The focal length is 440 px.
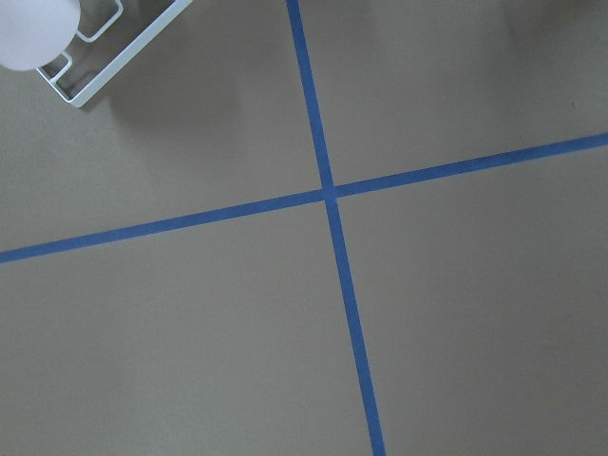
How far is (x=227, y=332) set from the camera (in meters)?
0.367

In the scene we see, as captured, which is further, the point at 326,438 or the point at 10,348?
the point at 10,348

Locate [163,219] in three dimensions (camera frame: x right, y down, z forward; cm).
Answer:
(-12.0, -0.9, 37.6)

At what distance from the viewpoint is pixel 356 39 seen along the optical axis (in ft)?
1.215

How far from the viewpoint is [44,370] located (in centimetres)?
37.9

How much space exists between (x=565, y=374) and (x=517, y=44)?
265 millimetres

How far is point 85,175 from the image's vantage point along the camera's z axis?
15.18 inches

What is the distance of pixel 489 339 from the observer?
0.347 meters

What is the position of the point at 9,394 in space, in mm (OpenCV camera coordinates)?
(-255, 142, 381)

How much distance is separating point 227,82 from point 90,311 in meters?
0.228

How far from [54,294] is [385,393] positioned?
11.48 inches

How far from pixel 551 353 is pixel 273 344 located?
0.218 meters

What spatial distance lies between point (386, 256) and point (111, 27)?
1.019 feet

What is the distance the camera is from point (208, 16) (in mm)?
383

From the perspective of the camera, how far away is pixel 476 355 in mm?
347

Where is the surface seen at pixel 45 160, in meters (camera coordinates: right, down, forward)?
(-0.229, -0.062, 0.390)

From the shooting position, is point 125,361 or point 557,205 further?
point 125,361

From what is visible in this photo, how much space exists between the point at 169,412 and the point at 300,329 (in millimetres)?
130

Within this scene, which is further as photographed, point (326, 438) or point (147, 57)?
point (147, 57)

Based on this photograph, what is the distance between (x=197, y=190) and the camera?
1.232ft

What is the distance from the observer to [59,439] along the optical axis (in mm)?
375
